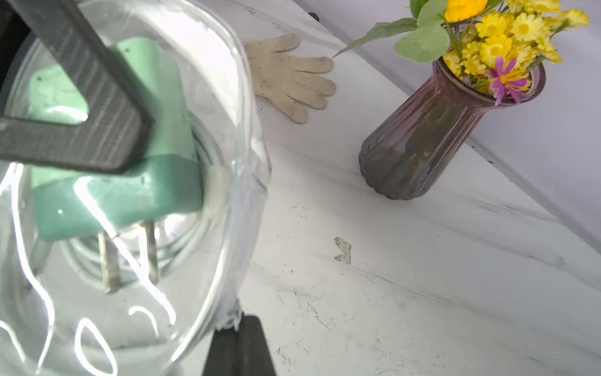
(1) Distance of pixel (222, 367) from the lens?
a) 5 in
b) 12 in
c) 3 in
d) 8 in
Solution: c
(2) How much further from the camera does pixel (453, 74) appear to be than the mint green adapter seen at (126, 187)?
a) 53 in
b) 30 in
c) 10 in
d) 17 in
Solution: c
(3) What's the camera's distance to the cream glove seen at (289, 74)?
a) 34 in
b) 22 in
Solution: b
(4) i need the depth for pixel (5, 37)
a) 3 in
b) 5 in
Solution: a
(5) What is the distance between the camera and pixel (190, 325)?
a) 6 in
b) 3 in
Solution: b
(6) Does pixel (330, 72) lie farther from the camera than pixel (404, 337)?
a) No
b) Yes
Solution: b
